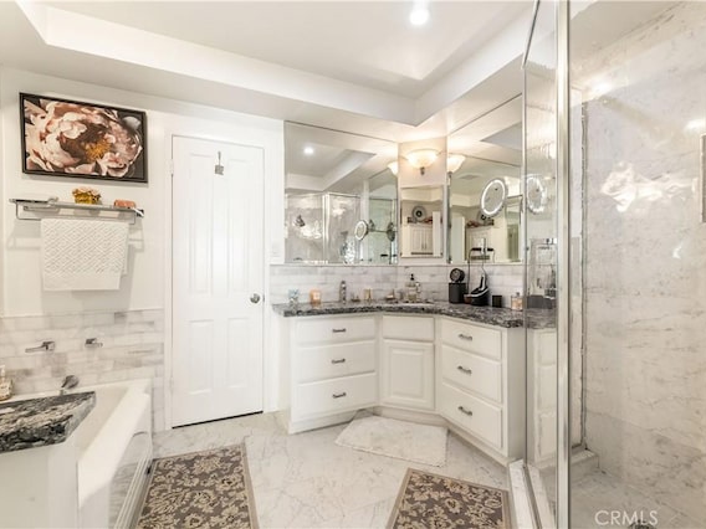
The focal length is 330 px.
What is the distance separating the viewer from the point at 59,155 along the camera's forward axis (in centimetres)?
209

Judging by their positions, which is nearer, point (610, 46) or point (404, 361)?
point (610, 46)

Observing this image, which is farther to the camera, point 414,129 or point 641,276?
point 414,129

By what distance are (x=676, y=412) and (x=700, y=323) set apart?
444 millimetres

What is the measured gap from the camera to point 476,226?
109 inches

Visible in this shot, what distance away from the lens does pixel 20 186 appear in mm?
2032

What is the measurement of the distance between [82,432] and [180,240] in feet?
4.22

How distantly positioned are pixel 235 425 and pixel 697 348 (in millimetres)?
2768

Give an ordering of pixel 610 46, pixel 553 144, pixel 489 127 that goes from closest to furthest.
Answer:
pixel 553 144 → pixel 610 46 → pixel 489 127

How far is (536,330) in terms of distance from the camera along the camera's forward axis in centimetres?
177

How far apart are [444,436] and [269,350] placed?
4.83ft

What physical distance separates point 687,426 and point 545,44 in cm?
192

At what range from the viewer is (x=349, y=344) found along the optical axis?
2.48 meters

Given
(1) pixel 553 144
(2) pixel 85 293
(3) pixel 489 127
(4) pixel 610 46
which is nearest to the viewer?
(1) pixel 553 144

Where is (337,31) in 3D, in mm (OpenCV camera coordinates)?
(-97, -1435, 2039)

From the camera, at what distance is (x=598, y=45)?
1857mm

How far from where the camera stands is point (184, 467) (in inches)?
76.6

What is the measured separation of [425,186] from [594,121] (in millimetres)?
1388

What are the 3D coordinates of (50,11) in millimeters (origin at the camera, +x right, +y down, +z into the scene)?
(-1663, -1389, 1817)

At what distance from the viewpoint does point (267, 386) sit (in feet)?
8.90

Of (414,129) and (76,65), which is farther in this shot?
(414,129)

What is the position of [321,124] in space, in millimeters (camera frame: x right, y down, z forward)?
(-276, -1207, 2859)

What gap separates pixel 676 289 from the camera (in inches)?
62.7
